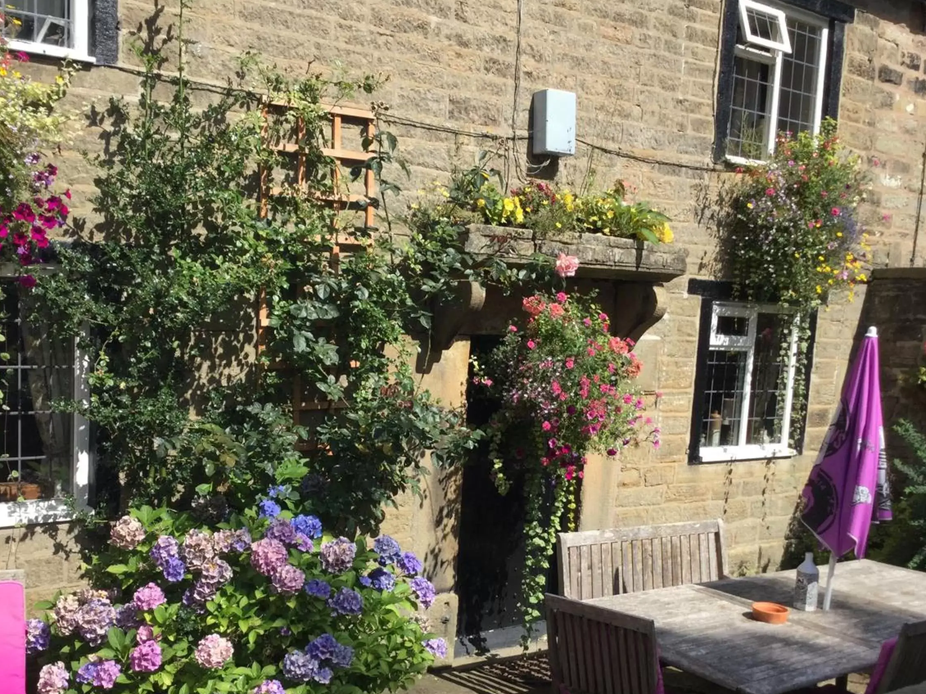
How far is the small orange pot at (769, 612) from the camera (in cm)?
509.8
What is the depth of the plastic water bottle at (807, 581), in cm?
535.9
